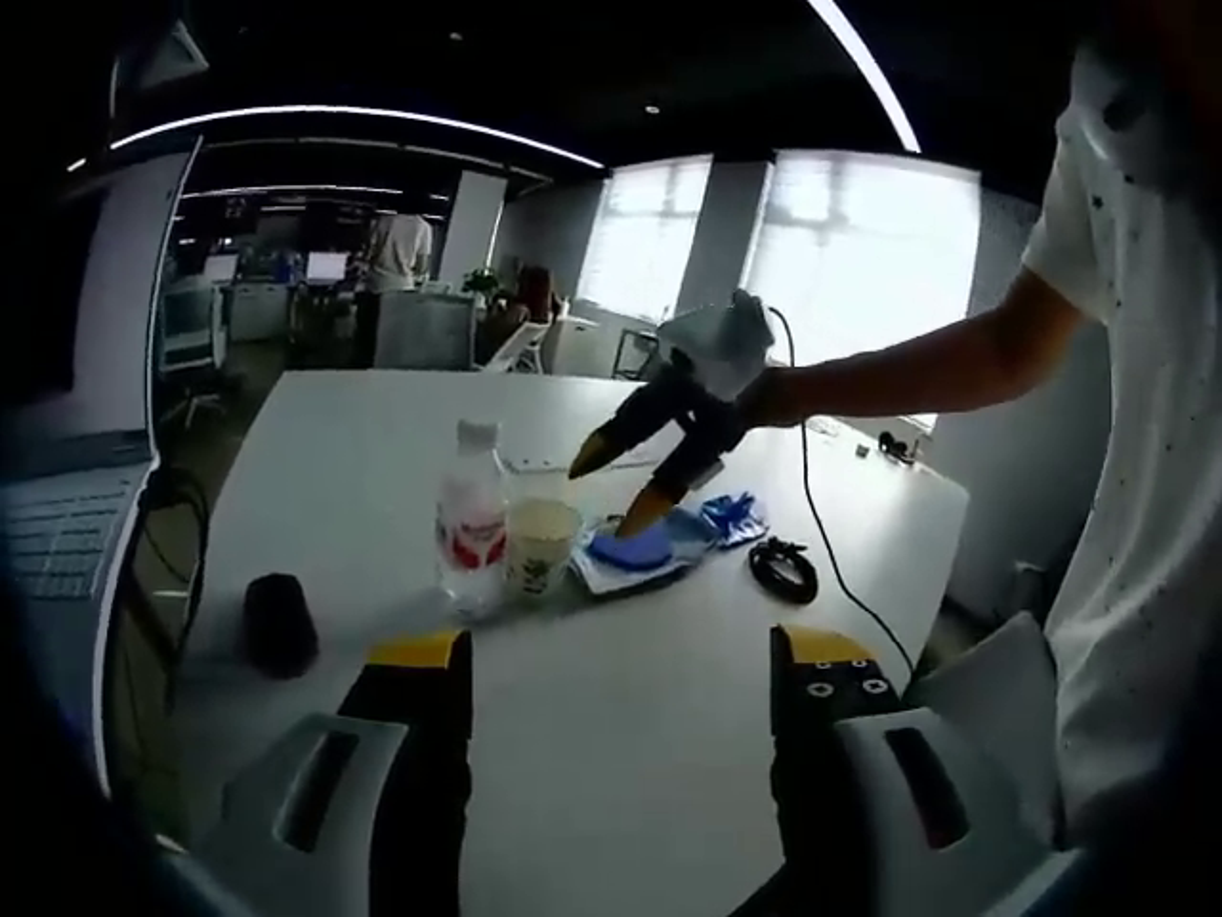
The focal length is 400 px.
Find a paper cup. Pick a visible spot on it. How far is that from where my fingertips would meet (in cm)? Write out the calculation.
Where the fingertips would meet: at (614, 611), depth ≈ 12.4 cm
Paper cup: at (545, 526), depth ≈ 34.7 cm
Ahead = object depth − fingertip depth = 34.7 − 12.4 = 22.3 cm
Right of the fingertips ≈ -6.5 cm
Down from the fingertips ≈ 1.1 cm
Total distance = √(ahead² + right² + down²) = √(22.3² + (-6.5)² + 1.1²) = 23.3 cm
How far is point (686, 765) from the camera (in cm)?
22.8
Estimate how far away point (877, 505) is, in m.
0.85
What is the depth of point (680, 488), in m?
0.30
